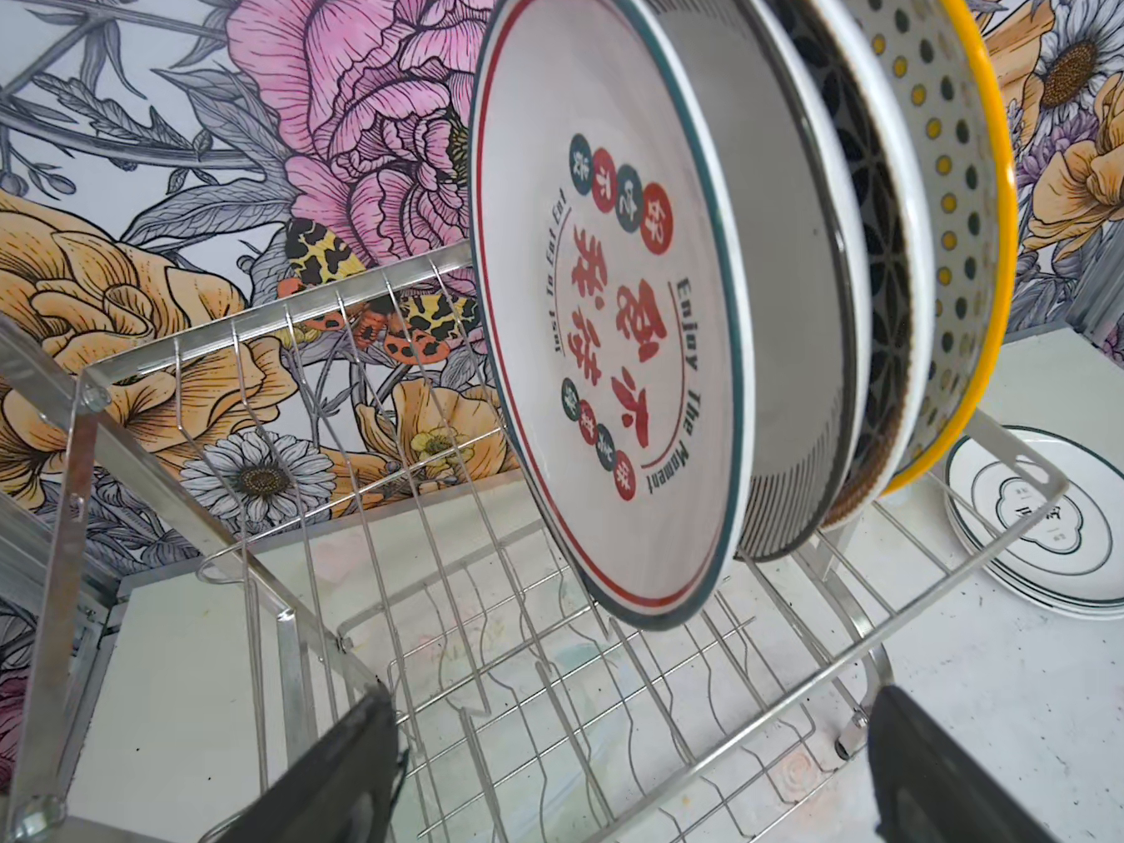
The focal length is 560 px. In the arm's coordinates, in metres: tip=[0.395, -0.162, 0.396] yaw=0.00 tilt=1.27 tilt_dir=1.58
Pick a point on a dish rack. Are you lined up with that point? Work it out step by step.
Dish rack: at (68, 478)
Where the gripper would land if lowered vertically: below the picture
Error right in the picture ≈ -0.206 m
Error up in the picture ≈ 0.101 m
Picture right, in the arm's axes = (cos(yaw), sin(yaw)) = (cos(0.00), sin(0.00)) = (1.000, 0.000)
Picture up, in the arm's axes = (-sin(yaw), cos(yaw)) = (0.000, 1.000)
Move = error right × picture right + error up × picture up = -0.206 × (1.000, 0.000) + 0.101 × (0.000, 1.000) = (-0.206, 0.101) m
New position = tip + move = (0.395, -0.162) + (-0.206, 0.101) = (0.189, -0.061) m
Length of the move = √((-0.206)² + 0.101²) = 0.229 m
Lined up (within 0.02 m)? 0.229 ≥ 0.02, so no
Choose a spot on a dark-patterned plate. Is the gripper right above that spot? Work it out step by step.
Dark-patterned plate: at (887, 268)
Where the gripper would land if lowered vertically: below the picture
Error right in the picture ≈ 0.061 m
Error up in the picture ≈ 0.080 m
Picture right, in the arm's axes = (cos(yaw), sin(yaw)) = (cos(0.00), sin(0.00)) = (1.000, 0.000)
Picture up, in the arm's axes = (-sin(yaw), cos(yaw)) = (0.000, 1.000)
Move = error right × picture right + error up × picture up = 0.061 × (1.000, 0.000) + 0.080 × (0.000, 1.000) = (0.061, 0.080) m
New position = tip + move = (0.395, -0.162) + (0.061, 0.080) = (0.456, -0.082) m
Length of the move = √(0.061² + 0.080²) = 0.101 m
Lined up (within 0.02 m)? 0.101 ≥ 0.02, so no
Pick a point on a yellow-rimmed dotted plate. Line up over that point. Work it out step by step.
Yellow-rimmed dotted plate: at (955, 182)
Where the gripper would land if lowered vertically: below the picture
Error right in the picture ≈ 0.078 m
Error up in the picture ≈ 0.094 m
Picture right, in the arm's axes = (cos(yaw), sin(yaw)) = (cos(0.00), sin(0.00)) = (1.000, 0.000)
Picture up, in the arm's axes = (-sin(yaw), cos(yaw)) = (0.000, 1.000)
Move = error right × picture right + error up × picture up = 0.078 × (1.000, 0.000) + 0.094 × (0.000, 1.000) = (0.078, 0.094) m
New position = tip + move = (0.395, -0.162) + (0.078, 0.094) = (0.473, -0.068) m
Length of the move = √(0.078² + 0.094²) = 0.122 m
Already lined up (within 0.02 m)? 0.122 ≥ 0.02, so no
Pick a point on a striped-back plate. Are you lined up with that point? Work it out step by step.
Striped-back plate: at (790, 268)
Where the gripper would land if lowered vertically: below the picture
Error right in the picture ≈ 0.038 m
Error up in the picture ≈ 0.078 m
Picture right, in the arm's axes = (cos(yaw), sin(yaw)) = (cos(0.00), sin(0.00)) = (1.000, 0.000)
Picture up, in the arm's axes = (-sin(yaw), cos(yaw)) = (0.000, 1.000)
Move = error right × picture right + error up × picture up = 0.038 × (1.000, 0.000) + 0.078 × (0.000, 1.000) = (0.038, 0.078) m
New position = tip + move = (0.395, -0.162) + (0.038, 0.078) = (0.433, -0.084) m
Length of the move = √(0.038² + 0.078²) = 0.087 m
Lined up (within 0.02 m)? 0.087 ≥ 0.02, so no
